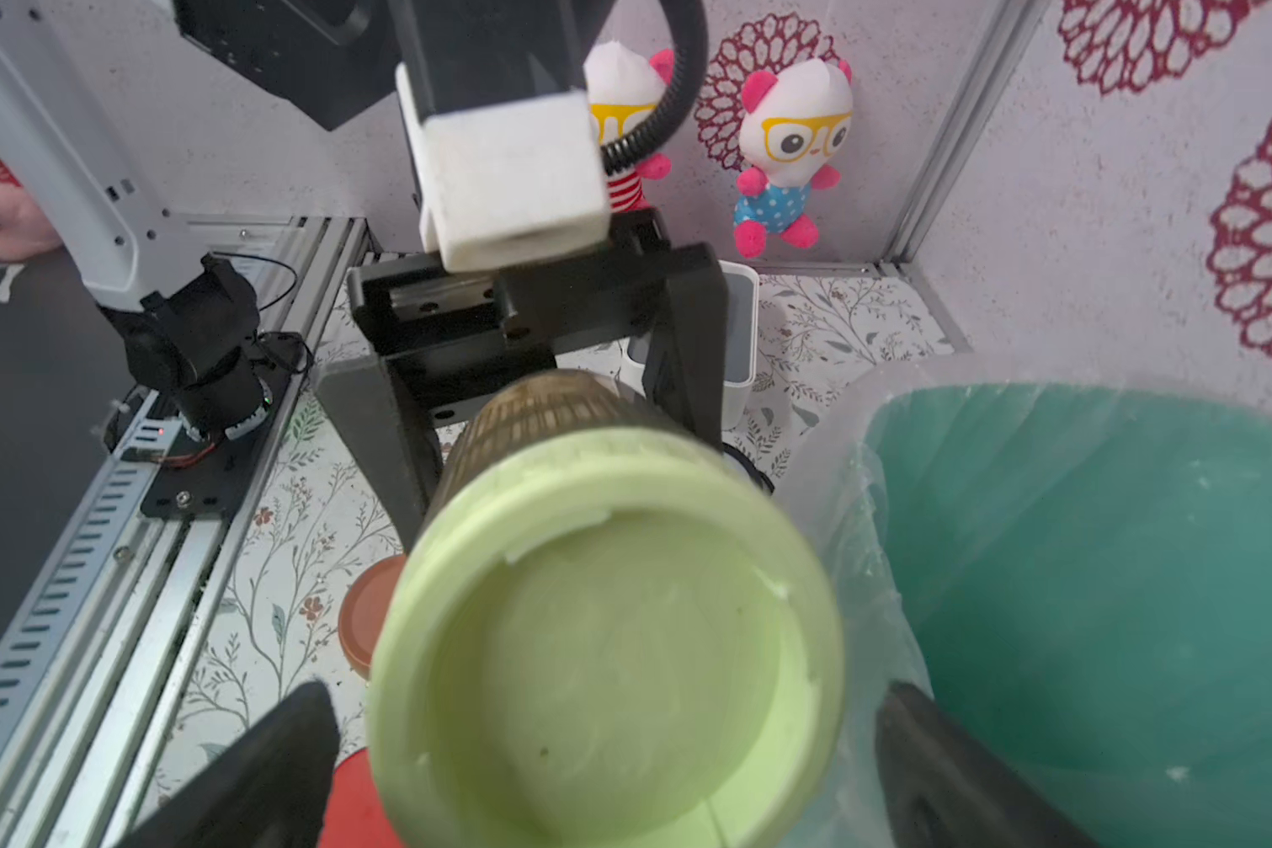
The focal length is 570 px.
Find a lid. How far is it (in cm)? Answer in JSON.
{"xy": [612, 690], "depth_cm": 8.5}
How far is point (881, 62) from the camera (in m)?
0.635
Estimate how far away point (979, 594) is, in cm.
30.3
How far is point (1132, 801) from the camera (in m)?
0.262
